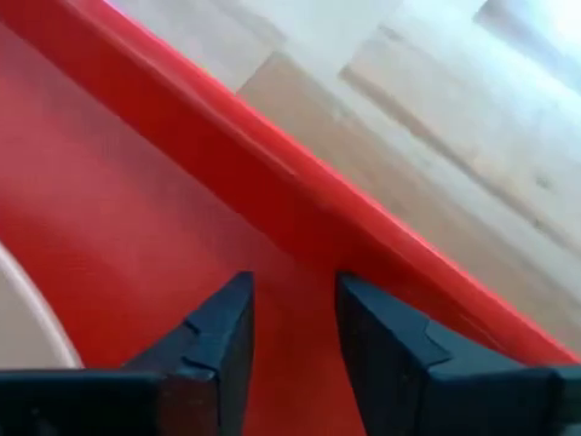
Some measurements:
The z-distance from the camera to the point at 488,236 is 12.5 cm.
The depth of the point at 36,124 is 11.8 cm.
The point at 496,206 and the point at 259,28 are 9.6 cm apart.
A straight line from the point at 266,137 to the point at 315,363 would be 6.5 cm long.
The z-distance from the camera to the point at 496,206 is 12.7 cm.
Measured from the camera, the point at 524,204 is 12.8 cm away.
